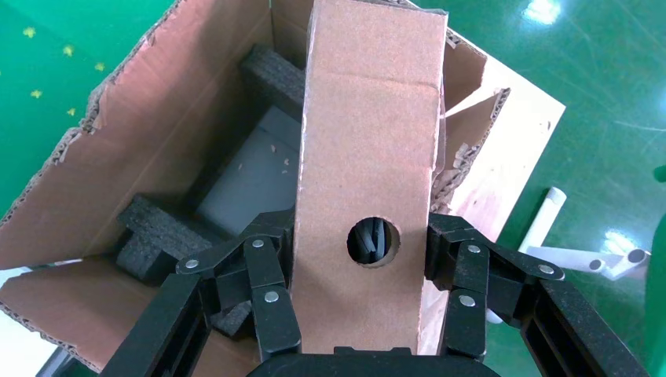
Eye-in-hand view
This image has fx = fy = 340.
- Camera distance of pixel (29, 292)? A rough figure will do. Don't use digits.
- Thirty-two centimetres
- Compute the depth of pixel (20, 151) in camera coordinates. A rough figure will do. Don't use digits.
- Forty-eight centimetres
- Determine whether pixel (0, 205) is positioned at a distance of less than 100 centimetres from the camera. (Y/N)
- Y
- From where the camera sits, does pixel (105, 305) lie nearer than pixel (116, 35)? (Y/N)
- Y
